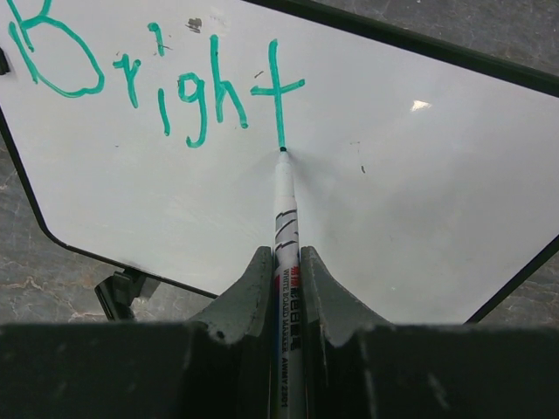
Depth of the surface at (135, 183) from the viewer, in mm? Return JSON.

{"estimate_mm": 220}

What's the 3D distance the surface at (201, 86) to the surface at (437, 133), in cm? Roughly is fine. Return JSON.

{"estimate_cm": 10}

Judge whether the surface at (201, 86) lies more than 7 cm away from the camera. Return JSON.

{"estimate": true}

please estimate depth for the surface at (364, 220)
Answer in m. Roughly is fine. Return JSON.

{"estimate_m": 0.19}

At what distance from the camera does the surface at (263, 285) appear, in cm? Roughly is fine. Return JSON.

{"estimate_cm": 10}

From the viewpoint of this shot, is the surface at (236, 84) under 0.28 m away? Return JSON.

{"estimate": true}

